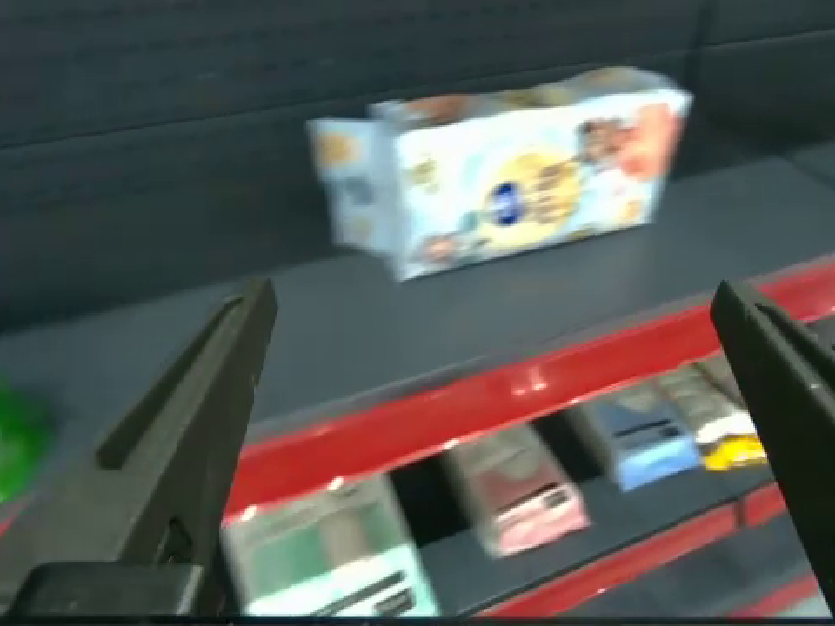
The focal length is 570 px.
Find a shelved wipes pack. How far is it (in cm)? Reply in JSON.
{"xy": [501, 166], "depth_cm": 37.3}
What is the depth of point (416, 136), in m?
0.345
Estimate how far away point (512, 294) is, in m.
0.397
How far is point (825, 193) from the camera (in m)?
0.497
